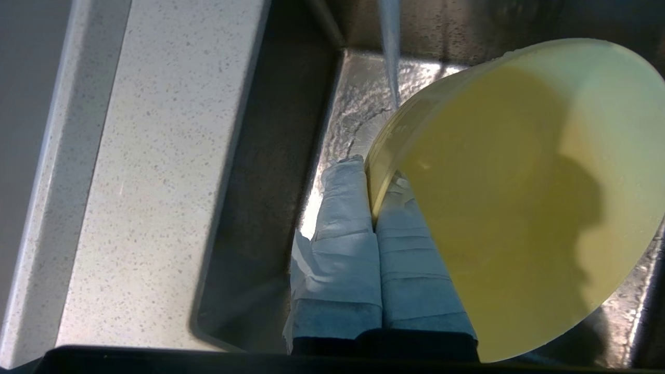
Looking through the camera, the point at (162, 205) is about 33.9 centimeters away.
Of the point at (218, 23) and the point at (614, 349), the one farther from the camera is the point at (614, 349).
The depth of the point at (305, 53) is 42.6 centimeters.
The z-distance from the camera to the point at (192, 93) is 33.5 centimeters.
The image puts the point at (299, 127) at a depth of 46.3 centimeters.
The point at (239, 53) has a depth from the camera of 32.6 centimeters.
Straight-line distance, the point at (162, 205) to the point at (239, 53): 17.0 centimeters.
